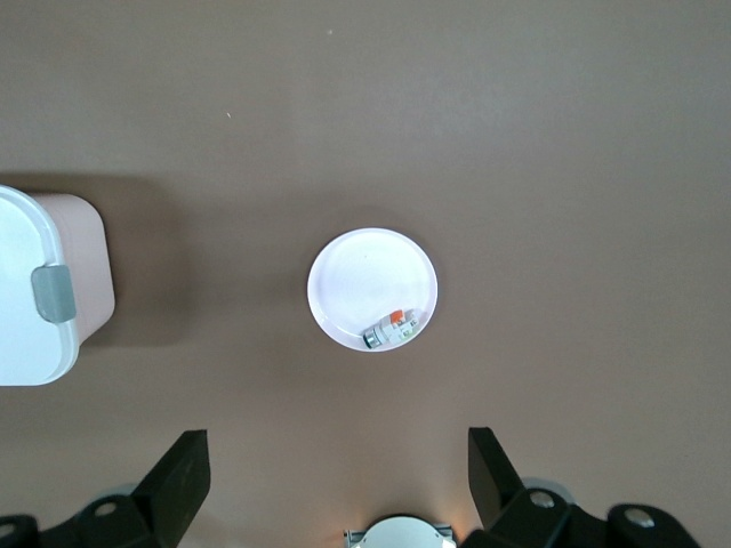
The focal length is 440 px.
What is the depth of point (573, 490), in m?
0.74
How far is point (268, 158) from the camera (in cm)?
59.8
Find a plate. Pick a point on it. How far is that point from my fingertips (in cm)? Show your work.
Where the fingertips would meet: pixel (338, 436), depth: about 16.4 cm
Plate: pixel (371, 273), depth: about 63.7 cm
Ahead = object depth - fingertip depth = 63.7 - 16.4 = 47.3 cm
Right of the fingertips: about 1.6 cm
Down from the fingertips: about -6.3 cm
Total distance = sqrt(ahead^2 + right^2 + down^2) = sqrt(47.3^2 + 1.6^2 + (-6.3)^2) = 47.7 cm
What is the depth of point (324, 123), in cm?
58.4
